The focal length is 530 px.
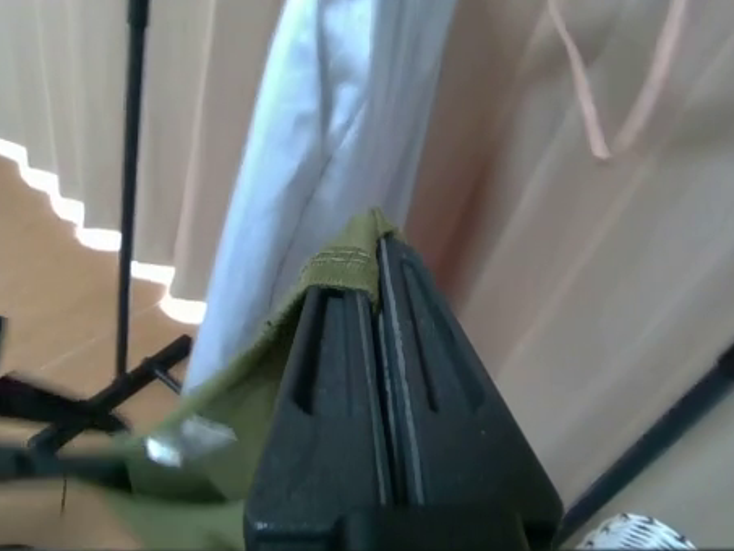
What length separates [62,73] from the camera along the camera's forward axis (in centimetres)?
90.0

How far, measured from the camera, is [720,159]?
0.57m

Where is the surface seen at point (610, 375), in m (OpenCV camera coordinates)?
(0.341, 0.140, 0.763)

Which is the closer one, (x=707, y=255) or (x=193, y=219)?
(x=707, y=255)

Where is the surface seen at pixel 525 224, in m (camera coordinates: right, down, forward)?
(0.207, -0.067, 0.705)

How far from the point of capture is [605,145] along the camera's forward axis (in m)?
0.61

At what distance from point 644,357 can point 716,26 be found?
15.95 inches

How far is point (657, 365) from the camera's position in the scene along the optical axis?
72.4 centimetres

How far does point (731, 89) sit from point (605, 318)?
0.31 meters

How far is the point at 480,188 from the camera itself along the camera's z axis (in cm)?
70.6

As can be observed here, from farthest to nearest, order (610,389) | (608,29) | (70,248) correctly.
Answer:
(70,248) > (610,389) > (608,29)

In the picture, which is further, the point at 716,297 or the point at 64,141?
the point at 64,141

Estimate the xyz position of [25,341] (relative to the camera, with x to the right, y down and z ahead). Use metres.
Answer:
(-0.667, 0.129, 0.979)

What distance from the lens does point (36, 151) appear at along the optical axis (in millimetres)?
1052

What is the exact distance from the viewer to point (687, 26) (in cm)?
52.8

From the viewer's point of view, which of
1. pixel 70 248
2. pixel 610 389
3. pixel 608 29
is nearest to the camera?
pixel 608 29

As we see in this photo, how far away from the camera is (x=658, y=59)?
55.0 centimetres

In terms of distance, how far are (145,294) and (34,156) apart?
0.37m

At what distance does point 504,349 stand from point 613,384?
0.15m

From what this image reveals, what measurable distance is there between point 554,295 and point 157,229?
74.5 cm

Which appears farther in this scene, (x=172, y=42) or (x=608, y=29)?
(x=172, y=42)

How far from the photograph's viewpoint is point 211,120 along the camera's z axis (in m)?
0.82

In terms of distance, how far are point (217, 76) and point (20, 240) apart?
726 millimetres
